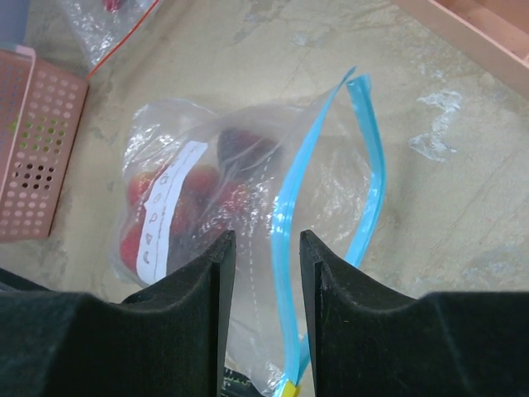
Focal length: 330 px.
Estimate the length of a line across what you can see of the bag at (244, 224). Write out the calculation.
Real size ≈ 21.0 cm
Edges: (127, 209), (368, 240)
Apparent size = √((368 - 127)² + (240 - 209)²) = 243 px
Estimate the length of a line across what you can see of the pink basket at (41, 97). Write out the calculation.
Real size ≈ 27.1 cm
Edges: (44, 61), (44, 236)
Apparent size = 236 - 61 = 175 px
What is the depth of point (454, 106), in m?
0.26
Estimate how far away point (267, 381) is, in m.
0.24
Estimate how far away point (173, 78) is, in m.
0.42
